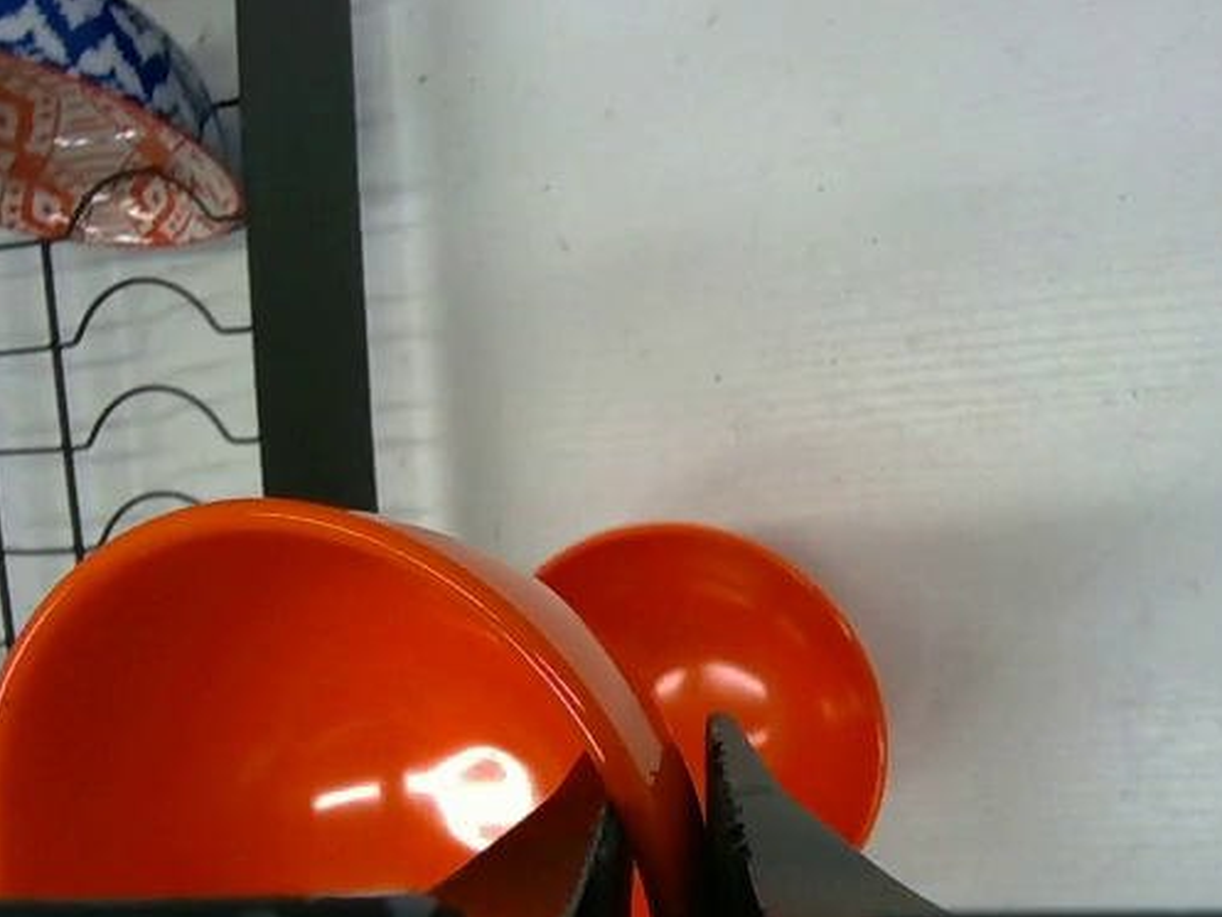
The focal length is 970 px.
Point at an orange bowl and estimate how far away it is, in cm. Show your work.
Pixel: (704, 615)
Endpoints: (640, 527), (867, 834)
Span in pixels = √((867 − 640)² + (834 − 527)²) = 382 px
Physical span ≈ 9.5 cm
Depth = focal length × physical span ÷ span in pixels = 970 × 9.5 ÷ 382 = 24.1 cm
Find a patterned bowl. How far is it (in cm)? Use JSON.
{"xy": [43, 116], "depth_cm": 31.0}
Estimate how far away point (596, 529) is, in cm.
30.9
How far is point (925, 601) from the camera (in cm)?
28.3
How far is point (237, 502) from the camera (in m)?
0.131
